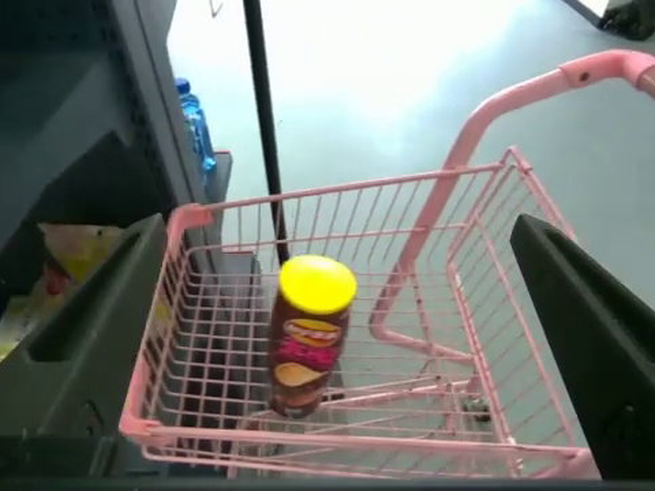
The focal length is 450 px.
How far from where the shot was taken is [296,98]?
2075mm

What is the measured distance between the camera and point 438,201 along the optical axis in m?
0.551

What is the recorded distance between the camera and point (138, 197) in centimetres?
50.9

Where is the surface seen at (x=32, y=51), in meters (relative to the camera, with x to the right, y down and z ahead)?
(-0.287, -0.189, 0.416)

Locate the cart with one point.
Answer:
(415, 314)

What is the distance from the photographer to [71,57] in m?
0.416

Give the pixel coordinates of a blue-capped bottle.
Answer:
[193,130]

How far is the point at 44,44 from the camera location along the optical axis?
0.413 metres

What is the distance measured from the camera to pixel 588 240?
1.480 metres

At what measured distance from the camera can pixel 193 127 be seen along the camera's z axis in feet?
2.380

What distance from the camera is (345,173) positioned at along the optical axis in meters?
1.708
